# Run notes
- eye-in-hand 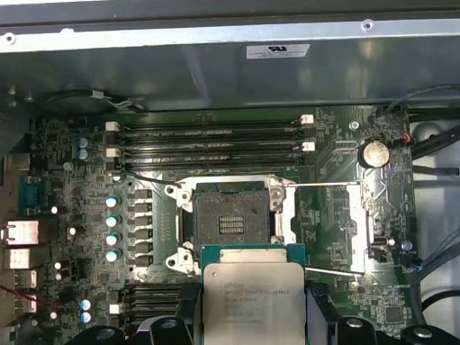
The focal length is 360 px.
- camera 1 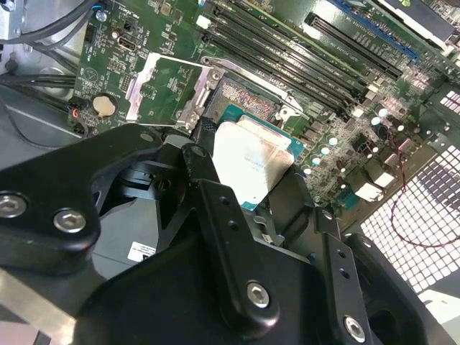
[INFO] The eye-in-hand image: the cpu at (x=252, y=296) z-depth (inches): 6.1
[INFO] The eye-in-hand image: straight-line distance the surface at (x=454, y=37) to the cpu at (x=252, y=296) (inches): 5.2
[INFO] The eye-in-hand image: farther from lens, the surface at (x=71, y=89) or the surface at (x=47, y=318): surface at (x=47, y=318)
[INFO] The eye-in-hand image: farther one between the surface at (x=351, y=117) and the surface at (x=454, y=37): surface at (x=351, y=117)
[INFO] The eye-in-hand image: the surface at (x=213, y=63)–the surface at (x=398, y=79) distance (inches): 4.7
